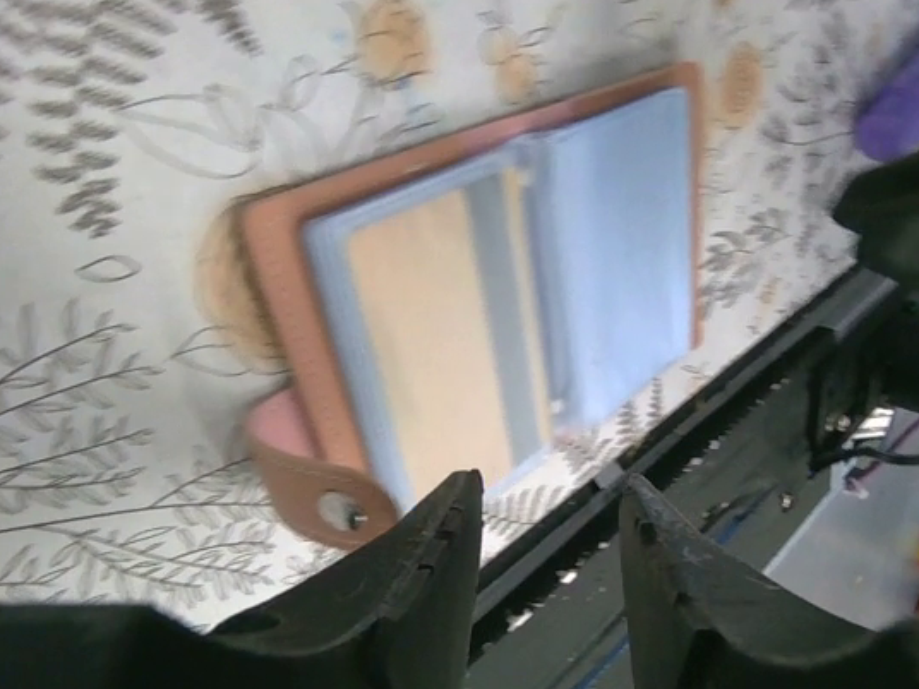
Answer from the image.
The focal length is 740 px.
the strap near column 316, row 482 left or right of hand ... Left.
